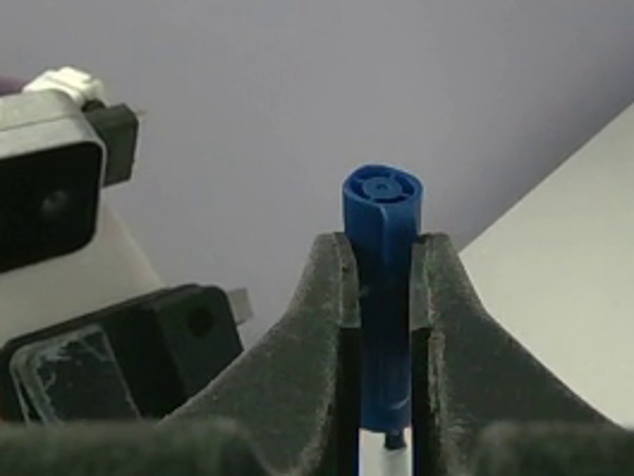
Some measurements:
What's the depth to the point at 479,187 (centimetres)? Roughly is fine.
The depth of the point at 479,187 is 80 centimetres.

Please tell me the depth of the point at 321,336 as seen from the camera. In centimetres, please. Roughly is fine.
The estimated depth of the point at 321,336 from the camera is 10 centimetres.

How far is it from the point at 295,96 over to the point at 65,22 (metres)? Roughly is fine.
The point at 295,96 and the point at 65,22 are 0.18 metres apart.

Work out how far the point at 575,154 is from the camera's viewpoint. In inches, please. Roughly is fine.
The point at 575,154 appears at a camera distance of 30 inches.

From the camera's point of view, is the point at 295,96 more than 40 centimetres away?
yes

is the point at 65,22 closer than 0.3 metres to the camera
no

